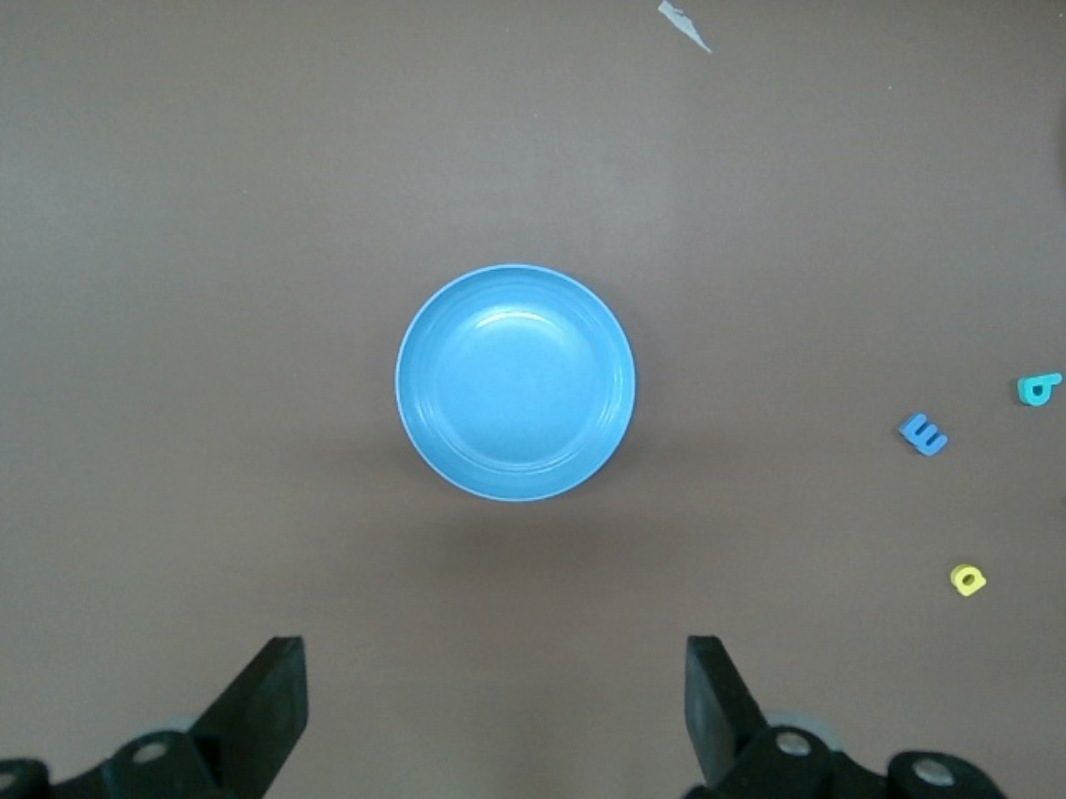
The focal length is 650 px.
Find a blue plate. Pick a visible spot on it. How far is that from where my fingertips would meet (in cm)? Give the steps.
Where the fingertips would meet: at (497, 650), depth: about 16.4 cm
Blue plate: at (517, 383), depth: about 54.9 cm
Forward = object depth - fingertip depth = 54.9 - 16.4 = 38.5 cm
Right of the fingertips: about -0.8 cm
Down from the fingertips: about -8.2 cm
Distance = sqrt(forward^2 + right^2 + down^2) = sqrt(38.5^2 + (-0.8)^2 + (-8.2)^2) = 39.4 cm
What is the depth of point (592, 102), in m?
0.517
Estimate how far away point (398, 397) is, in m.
0.527
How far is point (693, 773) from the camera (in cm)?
60.4
